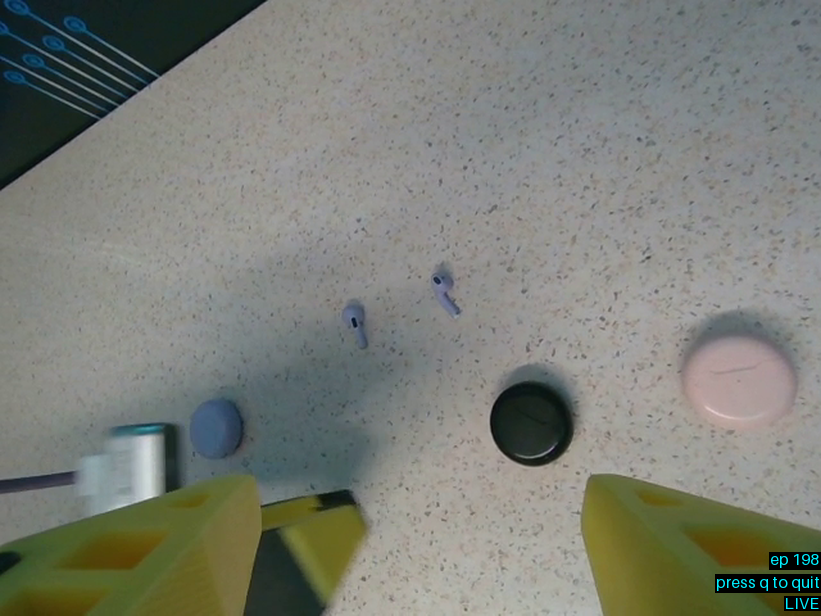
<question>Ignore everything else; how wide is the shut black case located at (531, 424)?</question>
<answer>approx. 4.7 centimetres</answer>
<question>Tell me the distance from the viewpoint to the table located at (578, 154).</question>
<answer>approx. 31.6 centimetres</answer>
